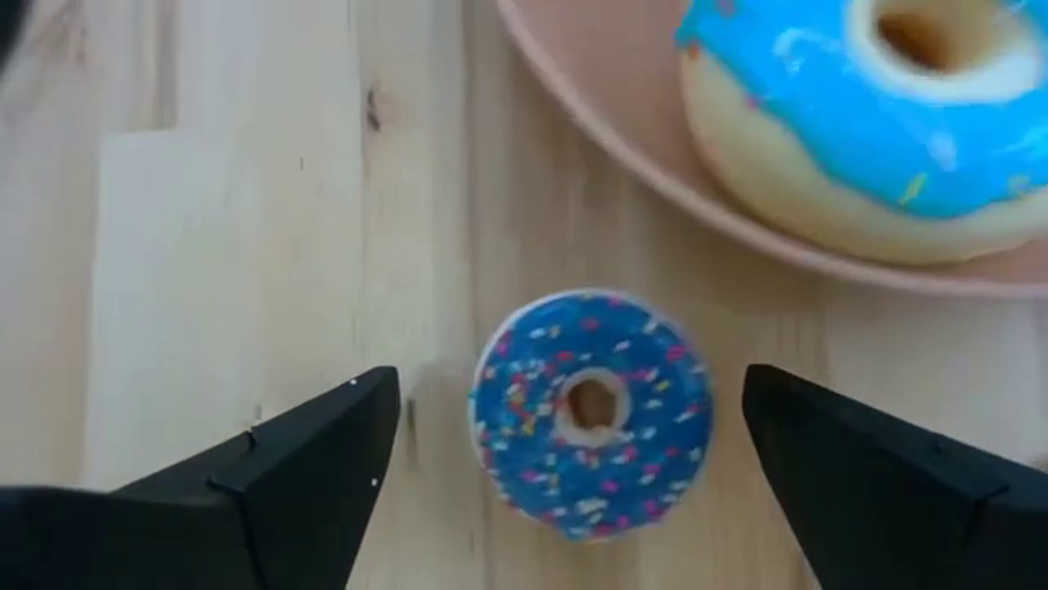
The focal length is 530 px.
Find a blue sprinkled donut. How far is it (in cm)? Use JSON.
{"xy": [595, 477], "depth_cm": 9.7}
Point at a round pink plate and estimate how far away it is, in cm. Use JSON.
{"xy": [595, 43], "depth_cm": 12.3}
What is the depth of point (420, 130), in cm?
12.5
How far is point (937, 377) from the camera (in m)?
0.109
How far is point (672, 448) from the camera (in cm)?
9.7
